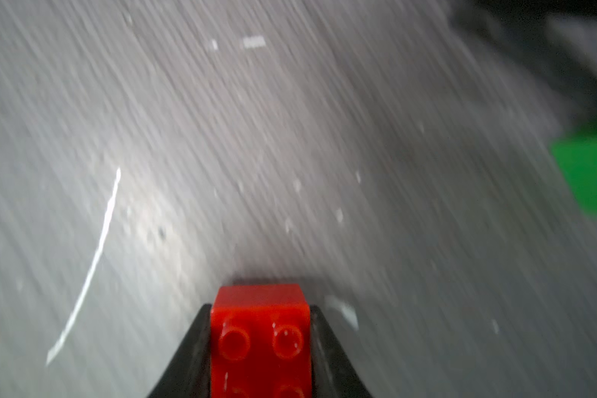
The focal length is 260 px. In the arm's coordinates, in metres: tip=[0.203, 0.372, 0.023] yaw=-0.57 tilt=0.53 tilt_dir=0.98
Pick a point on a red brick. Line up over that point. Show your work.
Red brick: pixel (259, 337)
Going straight down, the gripper lands at: (272, 317)
Offset right in the picture ≈ -0.004 m
Offset up in the picture ≈ 0.004 m
Picture right, in the arm's axes = (cos(yaw), sin(yaw)) = (cos(-0.57), sin(-0.57)) = (0.842, -0.540)
Picture up, in the arm's axes = (-sin(yaw), cos(yaw)) = (0.540, 0.842)
Move = offset right * picture right + offset up * picture up = -0.004 * (0.842, -0.540) + 0.004 * (0.540, 0.842) = (-0.001, 0.006) m
Target = tip + move = (0.203, 0.372) + (-0.001, 0.006) = (0.202, 0.378) m
Length of the move = sqrt((-0.001)^2 + 0.006^2) = 0.006 m
Lined up to begin with (within 0.02 m)? 0.006 < 0.02, so yes
